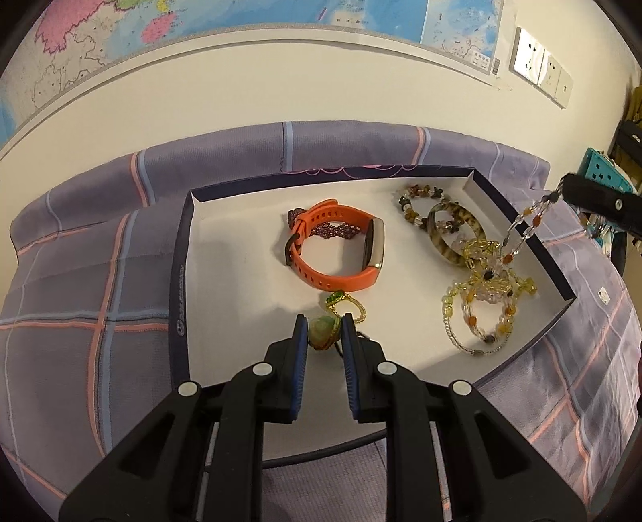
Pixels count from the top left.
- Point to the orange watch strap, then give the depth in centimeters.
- (333,251), 17.6 centimeters
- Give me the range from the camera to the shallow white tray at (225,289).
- Roughly 15.0 centimeters from the viewpoint.
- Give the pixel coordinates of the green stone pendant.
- (321,331)
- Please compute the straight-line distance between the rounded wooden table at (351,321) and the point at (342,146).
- I can't answer that: there isn't a rounded wooden table in the photo.
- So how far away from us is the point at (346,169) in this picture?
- The point at (346,169) sits about 20.0 centimeters away.
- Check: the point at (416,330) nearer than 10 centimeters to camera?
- nope
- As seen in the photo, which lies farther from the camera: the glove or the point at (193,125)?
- I can't find the glove in this picture.
